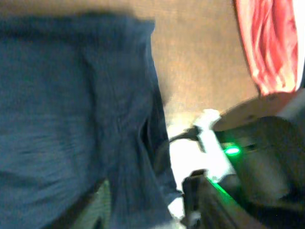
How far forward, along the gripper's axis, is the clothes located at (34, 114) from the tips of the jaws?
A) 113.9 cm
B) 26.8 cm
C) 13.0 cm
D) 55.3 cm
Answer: C
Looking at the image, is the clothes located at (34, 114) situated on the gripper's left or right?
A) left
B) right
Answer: A
